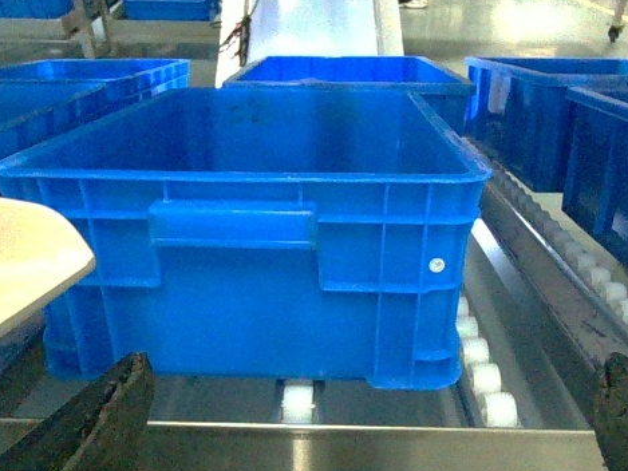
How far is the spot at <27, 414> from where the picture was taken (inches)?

About 15 in

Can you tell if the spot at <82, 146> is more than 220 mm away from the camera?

Yes

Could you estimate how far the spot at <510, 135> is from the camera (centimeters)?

About 91 cm

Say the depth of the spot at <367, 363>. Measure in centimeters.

About 38 cm

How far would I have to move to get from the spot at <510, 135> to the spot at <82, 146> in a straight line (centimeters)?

About 71 cm

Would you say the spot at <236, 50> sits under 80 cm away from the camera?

No

